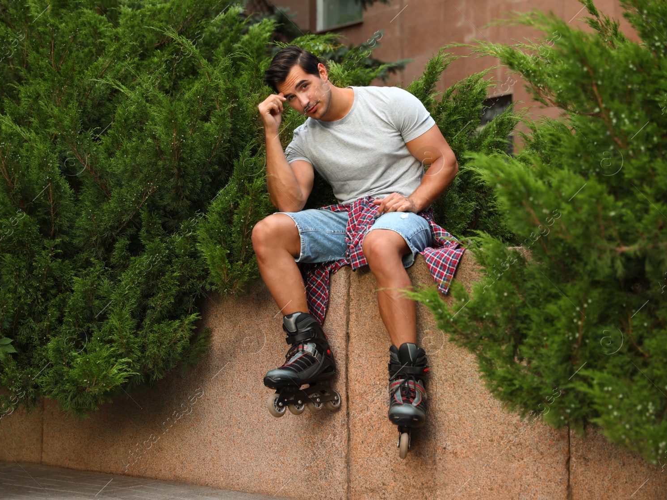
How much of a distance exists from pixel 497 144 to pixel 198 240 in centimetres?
194

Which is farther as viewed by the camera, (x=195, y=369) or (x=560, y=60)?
(x=195, y=369)

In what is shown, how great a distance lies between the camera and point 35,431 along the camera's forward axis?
4313 mm

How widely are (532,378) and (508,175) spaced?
67 centimetres

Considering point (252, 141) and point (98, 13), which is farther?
point (98, 13)

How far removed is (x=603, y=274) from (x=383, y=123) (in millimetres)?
1776

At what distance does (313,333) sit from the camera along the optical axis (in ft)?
10.1

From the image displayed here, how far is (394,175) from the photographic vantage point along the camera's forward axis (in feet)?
11.1

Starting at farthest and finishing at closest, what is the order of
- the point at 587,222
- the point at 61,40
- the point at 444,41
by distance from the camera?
the point at 444,41 → the point at 61,40 → the point at 587,222

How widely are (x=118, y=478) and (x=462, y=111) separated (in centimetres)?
303

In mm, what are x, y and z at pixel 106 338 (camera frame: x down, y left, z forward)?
(461, 1180, 3397)

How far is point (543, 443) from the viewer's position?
8.60 feet

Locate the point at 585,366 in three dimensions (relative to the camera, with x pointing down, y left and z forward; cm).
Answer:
(35, -76, 196)

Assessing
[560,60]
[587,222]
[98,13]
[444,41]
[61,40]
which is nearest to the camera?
[587,222]

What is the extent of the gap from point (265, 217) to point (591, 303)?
176 centimetres

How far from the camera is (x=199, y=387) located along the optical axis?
3.71 meters

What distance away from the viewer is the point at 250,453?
11.4 ft

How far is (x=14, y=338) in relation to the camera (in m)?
3.58

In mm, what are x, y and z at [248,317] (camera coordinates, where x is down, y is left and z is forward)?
(370, 467, 3583)

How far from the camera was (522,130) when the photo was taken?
4.99 meters

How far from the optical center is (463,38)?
10.4 metres

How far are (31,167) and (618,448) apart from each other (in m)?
3.16

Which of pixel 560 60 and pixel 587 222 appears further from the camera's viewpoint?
pixel 560 60
